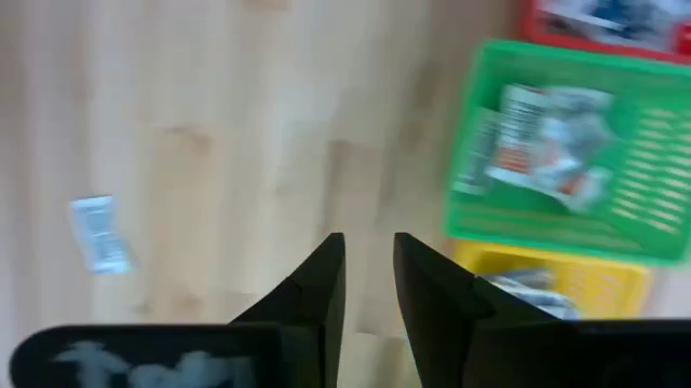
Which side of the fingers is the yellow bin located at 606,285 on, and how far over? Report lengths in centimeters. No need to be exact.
right 18 centimeters
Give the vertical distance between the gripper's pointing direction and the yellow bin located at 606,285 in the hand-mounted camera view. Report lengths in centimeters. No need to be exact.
down 9 centimeters
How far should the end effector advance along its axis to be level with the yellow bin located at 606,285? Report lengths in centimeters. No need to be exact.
12 centimeters
